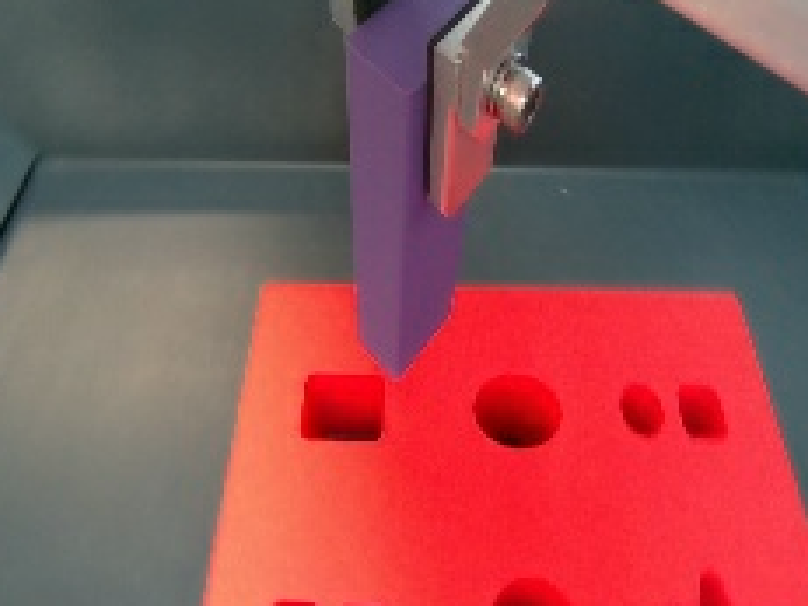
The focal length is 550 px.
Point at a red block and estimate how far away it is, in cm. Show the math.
Position in the image: (610, 474)
Edges: (225, 493), (795, 493)
Span in pixels = 795 - 225 = 570 px
True span ≈ 22.7 cm
Depth = focal length × true span / span in pixels = 550 × 22.7 / 570 = 21.9 cm
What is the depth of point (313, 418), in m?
0.254
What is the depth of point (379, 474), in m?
0.223
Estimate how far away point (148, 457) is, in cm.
28.1
